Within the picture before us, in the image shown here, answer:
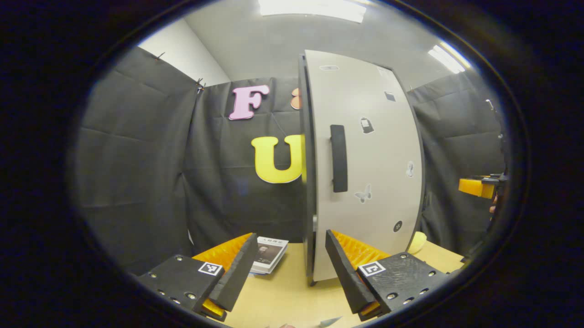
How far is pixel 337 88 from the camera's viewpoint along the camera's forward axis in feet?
1.133

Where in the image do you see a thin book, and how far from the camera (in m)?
(269, 254), 0.510 m

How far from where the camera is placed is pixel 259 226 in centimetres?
84.7

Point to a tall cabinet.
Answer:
(315,255)

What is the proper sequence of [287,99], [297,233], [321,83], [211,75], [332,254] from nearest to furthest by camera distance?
[332,254] → [321,83] → [297,233] → [287,99] → [211,75]

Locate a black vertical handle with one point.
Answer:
[339,158]

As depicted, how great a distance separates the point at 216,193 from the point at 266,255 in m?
0.567

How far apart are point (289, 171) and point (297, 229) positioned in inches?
16.71

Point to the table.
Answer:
(287,296)

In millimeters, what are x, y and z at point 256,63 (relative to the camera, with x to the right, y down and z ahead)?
(-564, -1915, 1780)

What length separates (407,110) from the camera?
35.4 cm

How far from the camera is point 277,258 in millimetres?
492

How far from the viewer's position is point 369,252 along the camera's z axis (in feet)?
0.295

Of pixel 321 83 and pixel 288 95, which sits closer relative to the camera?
pixel 321 83

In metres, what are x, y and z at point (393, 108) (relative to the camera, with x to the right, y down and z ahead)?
(0.330, -0.211, 0.351)

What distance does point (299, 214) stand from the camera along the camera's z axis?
84.9 centimetres

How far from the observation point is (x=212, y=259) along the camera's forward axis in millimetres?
81

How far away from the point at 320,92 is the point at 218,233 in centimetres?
109.5

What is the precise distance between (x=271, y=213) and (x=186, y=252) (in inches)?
28.08

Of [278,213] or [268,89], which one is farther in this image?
[268,89]

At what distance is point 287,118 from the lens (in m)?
0.935
